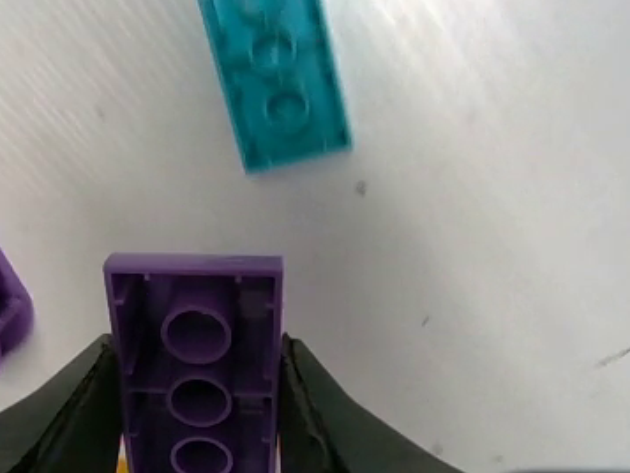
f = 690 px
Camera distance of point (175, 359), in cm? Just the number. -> 13.2
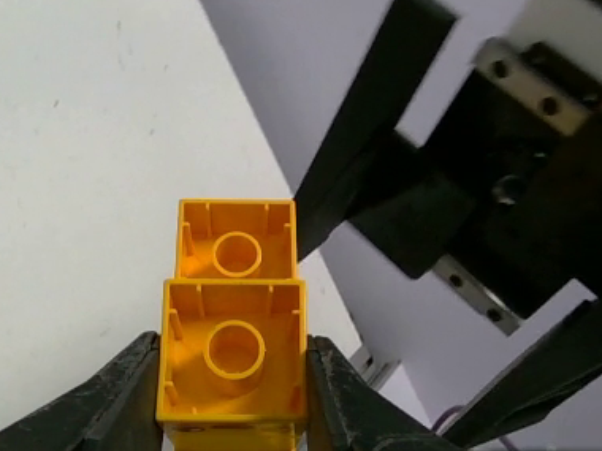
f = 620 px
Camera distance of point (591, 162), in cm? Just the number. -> 19.9
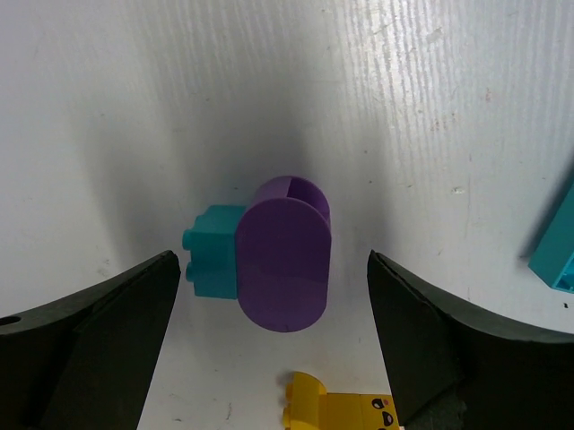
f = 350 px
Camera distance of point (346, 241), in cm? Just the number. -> 17.1
